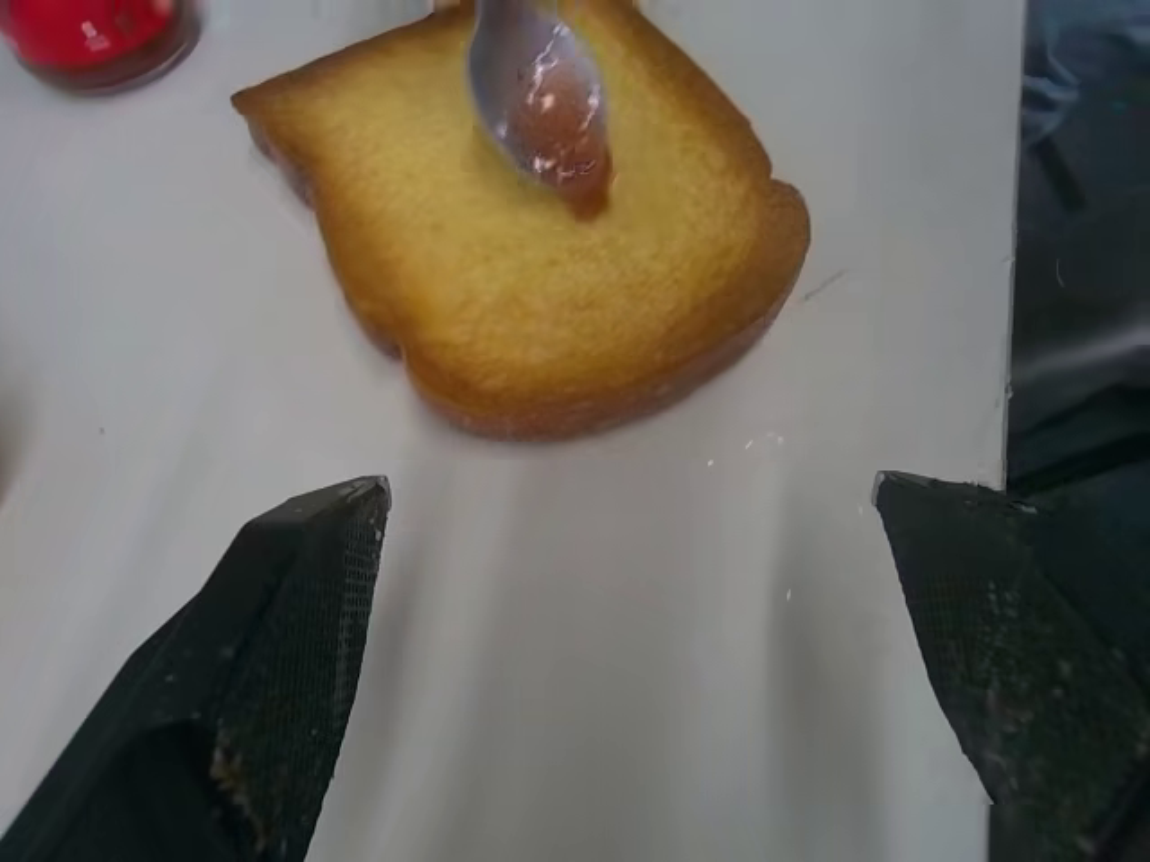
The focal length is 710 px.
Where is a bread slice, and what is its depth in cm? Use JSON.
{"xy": [539, 272], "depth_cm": 15.4}
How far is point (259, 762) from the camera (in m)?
0.062
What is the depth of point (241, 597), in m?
0.065
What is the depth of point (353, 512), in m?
0.087
